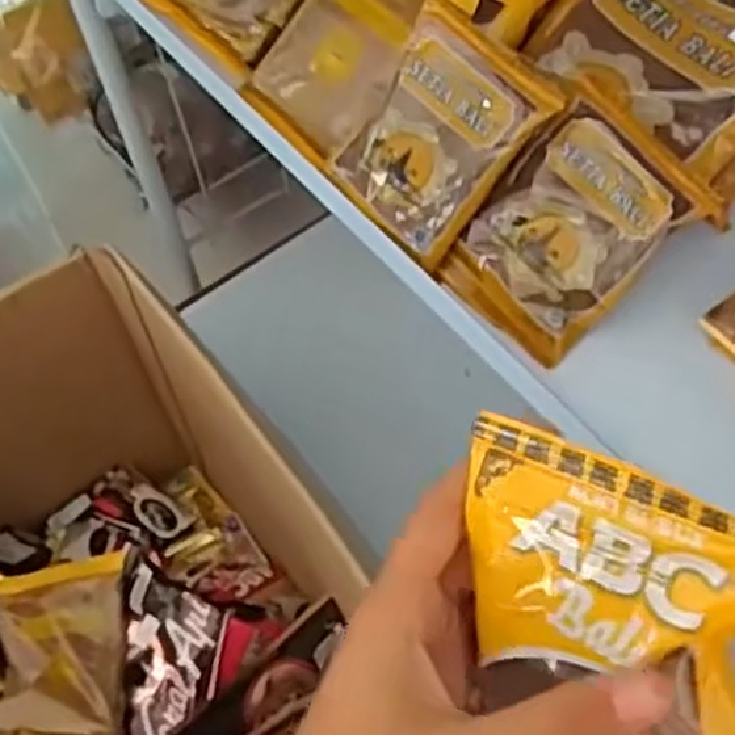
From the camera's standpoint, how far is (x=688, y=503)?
0.858 feet

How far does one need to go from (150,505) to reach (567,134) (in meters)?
0.55

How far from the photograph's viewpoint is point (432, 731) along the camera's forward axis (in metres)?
0.27

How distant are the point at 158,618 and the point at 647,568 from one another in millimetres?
505

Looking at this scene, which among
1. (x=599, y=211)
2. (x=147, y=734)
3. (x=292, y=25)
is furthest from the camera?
(x=147, y=734)

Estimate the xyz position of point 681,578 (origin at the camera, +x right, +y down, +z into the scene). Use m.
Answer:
(0.081, 0.054, 0.262)

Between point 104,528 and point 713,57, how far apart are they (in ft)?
2.02

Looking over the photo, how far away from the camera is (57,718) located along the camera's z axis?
2.234 ft

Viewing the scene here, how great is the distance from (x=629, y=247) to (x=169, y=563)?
1.795 ft

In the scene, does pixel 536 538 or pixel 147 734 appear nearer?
pixel 536 538

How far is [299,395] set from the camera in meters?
1.05

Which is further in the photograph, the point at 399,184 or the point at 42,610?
the point at 42,610

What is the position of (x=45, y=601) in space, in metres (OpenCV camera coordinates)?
(-0.222, 0.161, 0.704)

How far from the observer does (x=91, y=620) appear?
0.69 m

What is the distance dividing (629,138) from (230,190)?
23.40 inches

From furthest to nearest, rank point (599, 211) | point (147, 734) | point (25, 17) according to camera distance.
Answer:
1. point (25, 17)
2. point (147, 734)
3. point (599, 211)

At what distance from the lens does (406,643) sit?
0.28 metres

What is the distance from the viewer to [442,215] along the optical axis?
1.633 ft

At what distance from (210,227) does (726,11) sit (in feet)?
2.02

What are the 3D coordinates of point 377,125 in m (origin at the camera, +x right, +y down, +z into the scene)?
(0.005, -0.126, 0.511)

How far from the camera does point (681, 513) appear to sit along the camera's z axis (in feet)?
0.86

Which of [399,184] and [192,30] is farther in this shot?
[192,30]

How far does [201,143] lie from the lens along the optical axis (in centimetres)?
89.5
